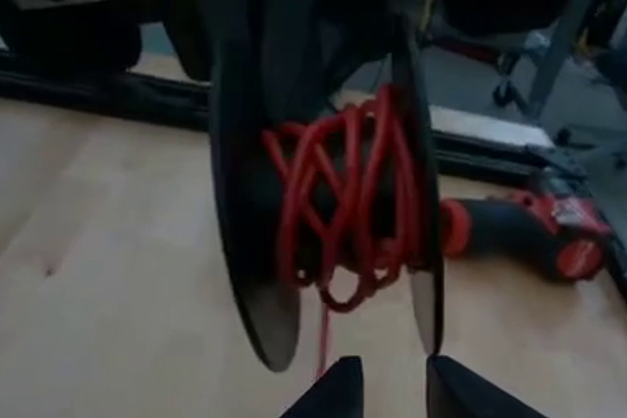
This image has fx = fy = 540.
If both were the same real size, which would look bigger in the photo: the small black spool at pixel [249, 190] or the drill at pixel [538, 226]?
the small black spool
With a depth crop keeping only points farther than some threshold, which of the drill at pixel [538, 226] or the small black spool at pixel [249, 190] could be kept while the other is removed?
the drill
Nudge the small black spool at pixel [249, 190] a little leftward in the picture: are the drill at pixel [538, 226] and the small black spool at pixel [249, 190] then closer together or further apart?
further apart
